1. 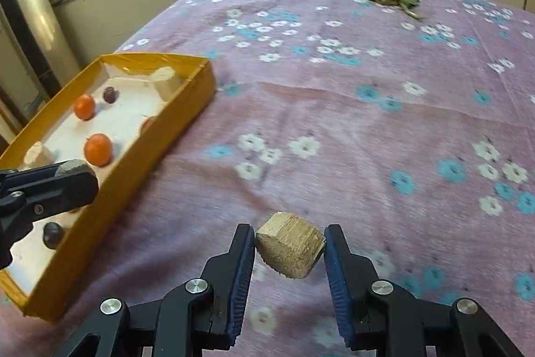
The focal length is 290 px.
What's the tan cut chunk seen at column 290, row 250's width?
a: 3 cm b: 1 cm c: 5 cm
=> a
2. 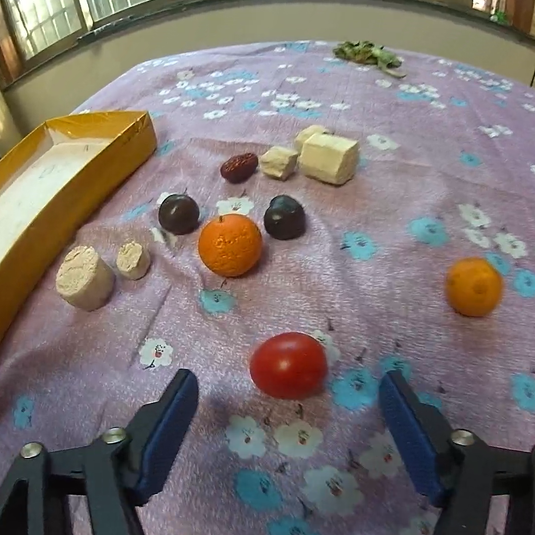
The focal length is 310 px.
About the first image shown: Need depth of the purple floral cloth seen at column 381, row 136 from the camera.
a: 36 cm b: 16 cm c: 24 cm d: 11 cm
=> c
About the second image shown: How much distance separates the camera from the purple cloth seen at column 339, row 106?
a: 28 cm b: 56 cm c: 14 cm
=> a
